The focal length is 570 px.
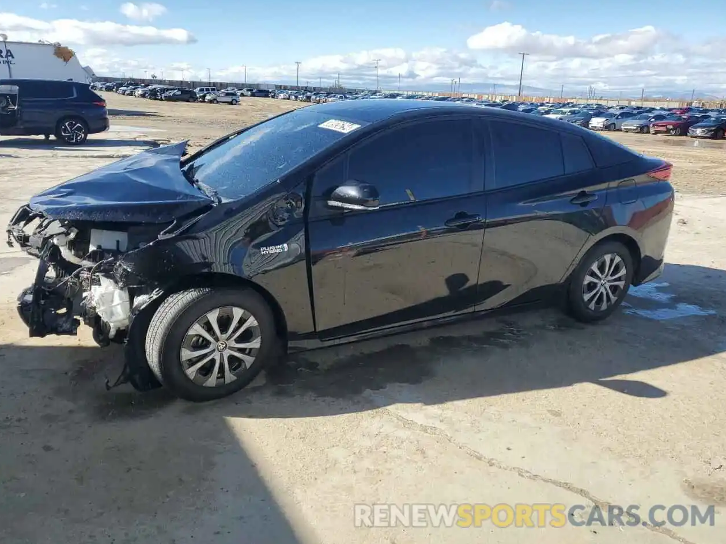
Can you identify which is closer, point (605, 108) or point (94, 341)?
point (94, 341)

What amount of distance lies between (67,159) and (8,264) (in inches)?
321

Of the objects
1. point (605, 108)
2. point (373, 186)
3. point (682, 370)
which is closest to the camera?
point (373, 186)

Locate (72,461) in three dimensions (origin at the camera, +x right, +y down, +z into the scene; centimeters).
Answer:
(-144, 94, 285)

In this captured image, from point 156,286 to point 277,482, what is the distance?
1.24 metres

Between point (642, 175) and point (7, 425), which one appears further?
point (642, 175)

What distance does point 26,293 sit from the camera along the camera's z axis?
3608 mm

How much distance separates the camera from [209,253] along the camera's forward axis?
3179mm

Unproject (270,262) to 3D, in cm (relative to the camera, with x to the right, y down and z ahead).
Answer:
(-53, -6, 331)

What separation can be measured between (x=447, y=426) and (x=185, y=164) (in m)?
2.70

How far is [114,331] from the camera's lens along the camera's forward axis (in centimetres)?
331

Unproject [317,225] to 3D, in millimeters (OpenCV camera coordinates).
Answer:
(-272, -273, 3403)

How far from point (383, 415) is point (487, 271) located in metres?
1.34

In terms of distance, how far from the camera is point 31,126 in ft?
49.2

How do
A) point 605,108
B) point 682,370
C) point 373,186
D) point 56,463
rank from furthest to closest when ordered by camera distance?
point 605,108 → point 682,370 → point 373,186 → point 56,463

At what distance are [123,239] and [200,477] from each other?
1.47 m

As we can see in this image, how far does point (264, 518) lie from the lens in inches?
101

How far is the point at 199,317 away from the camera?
10.5 ft

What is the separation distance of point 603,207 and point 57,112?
15.2 metres

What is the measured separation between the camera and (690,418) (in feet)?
11.5

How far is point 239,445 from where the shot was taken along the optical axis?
304 cm

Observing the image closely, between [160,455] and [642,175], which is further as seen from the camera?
[642,175]

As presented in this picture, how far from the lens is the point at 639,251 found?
15.8 feet
